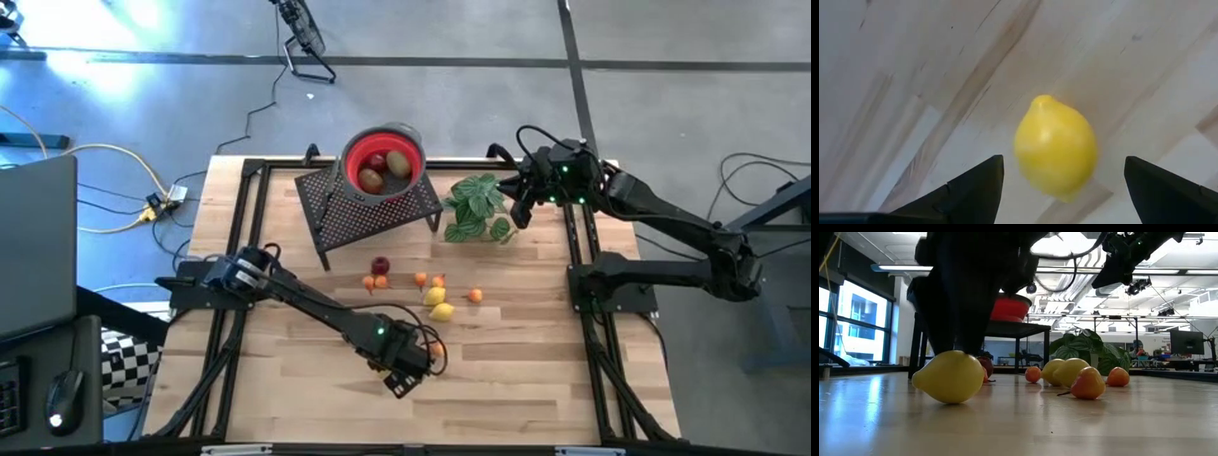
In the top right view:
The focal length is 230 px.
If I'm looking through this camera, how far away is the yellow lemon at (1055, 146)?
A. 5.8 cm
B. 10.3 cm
B
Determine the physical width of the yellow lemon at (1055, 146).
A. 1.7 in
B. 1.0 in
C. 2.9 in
A
